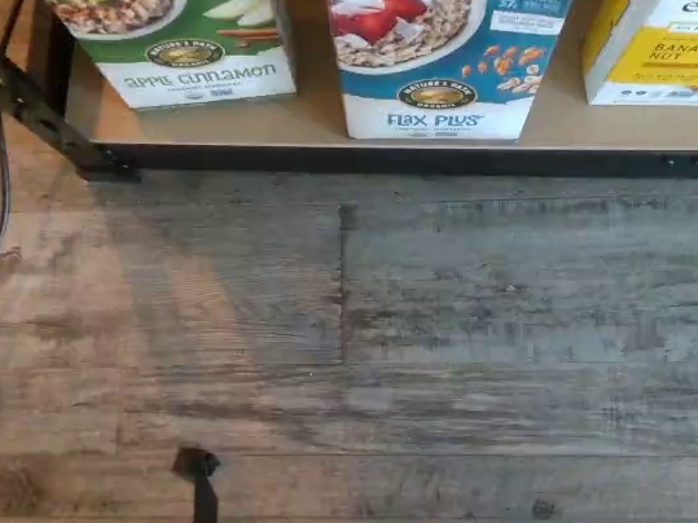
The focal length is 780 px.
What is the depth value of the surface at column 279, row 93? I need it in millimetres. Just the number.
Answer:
580
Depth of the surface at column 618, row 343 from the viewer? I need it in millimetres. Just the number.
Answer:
613
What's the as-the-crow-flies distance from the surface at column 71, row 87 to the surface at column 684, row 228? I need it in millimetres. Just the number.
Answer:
493
